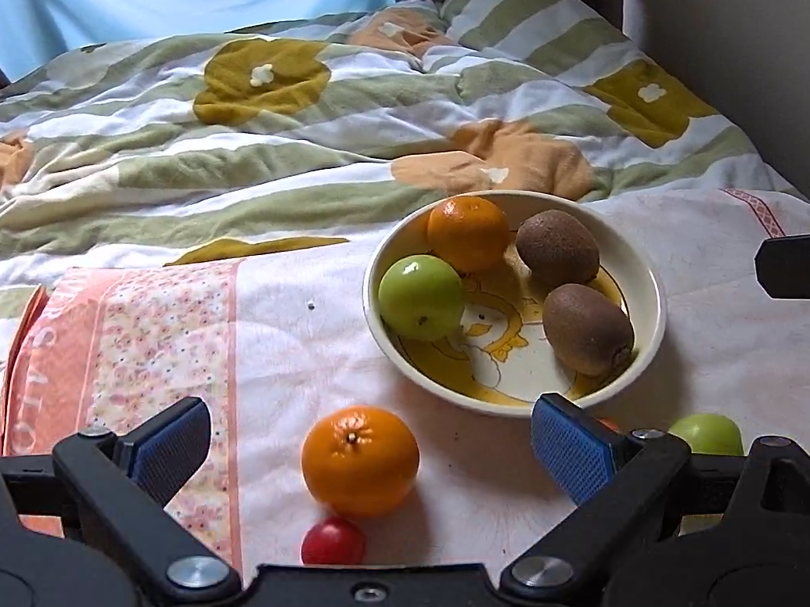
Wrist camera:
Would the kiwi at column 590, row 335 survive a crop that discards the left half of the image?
Yes
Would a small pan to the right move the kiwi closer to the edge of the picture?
No
